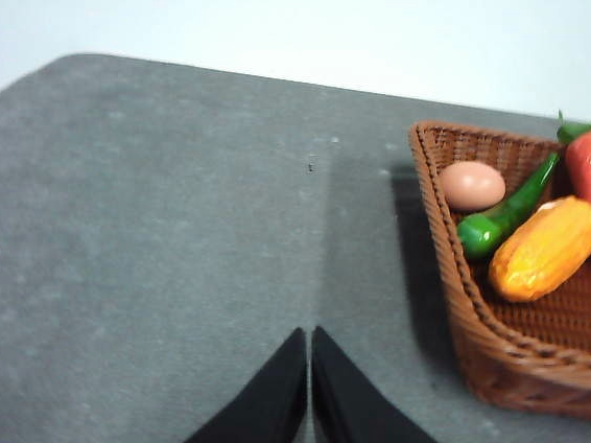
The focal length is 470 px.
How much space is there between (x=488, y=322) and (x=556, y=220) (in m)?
0.154

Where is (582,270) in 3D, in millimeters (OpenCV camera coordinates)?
(224, 38, 366)

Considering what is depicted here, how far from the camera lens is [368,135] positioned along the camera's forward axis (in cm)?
57.7

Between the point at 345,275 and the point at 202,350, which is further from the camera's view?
the point at 345,275

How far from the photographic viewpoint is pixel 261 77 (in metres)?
0.717

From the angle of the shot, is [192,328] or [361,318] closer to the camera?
[192,328]

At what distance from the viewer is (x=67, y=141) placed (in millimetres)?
461

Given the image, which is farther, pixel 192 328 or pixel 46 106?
pixel 46 106

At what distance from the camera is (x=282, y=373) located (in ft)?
0.311

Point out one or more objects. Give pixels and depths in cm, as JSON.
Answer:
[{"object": "long orange-yellow corn cob", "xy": [544, 249], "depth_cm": 30.4}, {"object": "brown wicker basket", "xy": [511, 367], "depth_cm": 20.9}]

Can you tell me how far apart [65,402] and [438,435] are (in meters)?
0.187

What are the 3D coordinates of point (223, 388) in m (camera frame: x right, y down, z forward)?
(-0.038, 0.088, 0.251)

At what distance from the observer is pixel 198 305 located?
299mm

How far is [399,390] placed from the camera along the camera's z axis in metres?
0.264

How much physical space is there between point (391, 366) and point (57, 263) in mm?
223

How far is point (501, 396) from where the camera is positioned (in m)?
0.249

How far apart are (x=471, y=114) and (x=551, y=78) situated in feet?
0.456

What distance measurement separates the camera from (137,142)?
478 mm
